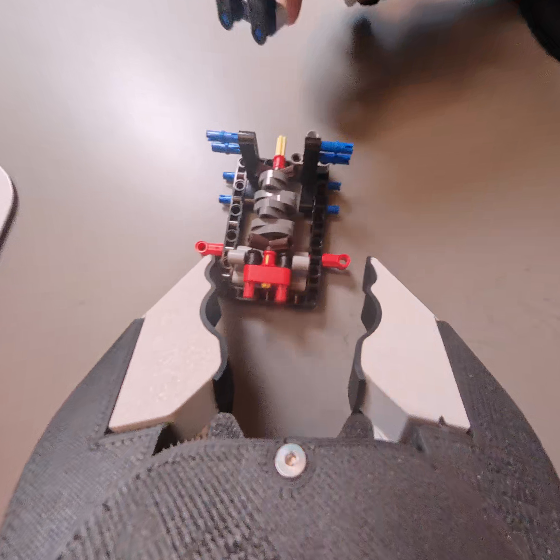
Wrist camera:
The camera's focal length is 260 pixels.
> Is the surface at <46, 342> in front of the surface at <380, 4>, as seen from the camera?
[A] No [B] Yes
B
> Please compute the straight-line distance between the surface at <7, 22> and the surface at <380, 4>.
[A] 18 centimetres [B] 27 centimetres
B
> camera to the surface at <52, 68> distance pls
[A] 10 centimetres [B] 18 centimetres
B
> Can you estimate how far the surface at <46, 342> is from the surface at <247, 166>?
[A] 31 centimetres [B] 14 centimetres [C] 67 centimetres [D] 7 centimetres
B
